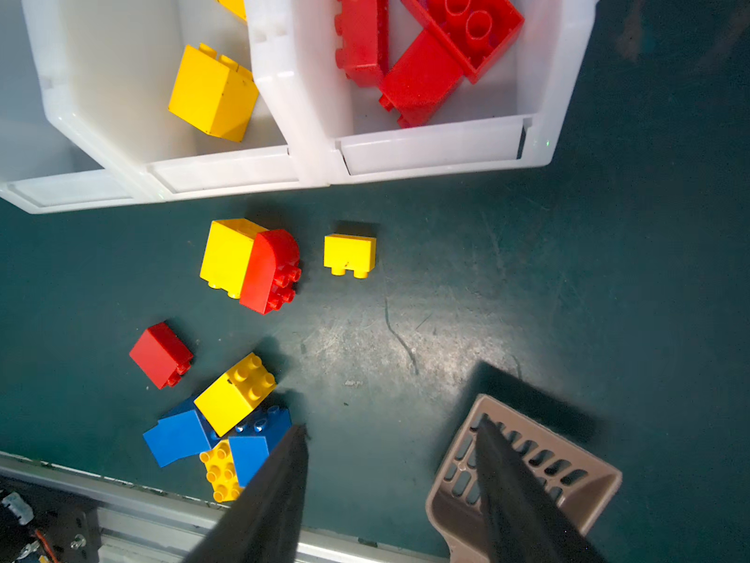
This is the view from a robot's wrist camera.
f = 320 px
If this image were split down the middle into two tiles, which tile would lack the yellow brick at (228, 402), left or right?
right
Dragging the red lego at (158, 353) to the right in the image: away from the centre or toward the centre?
toward the centre
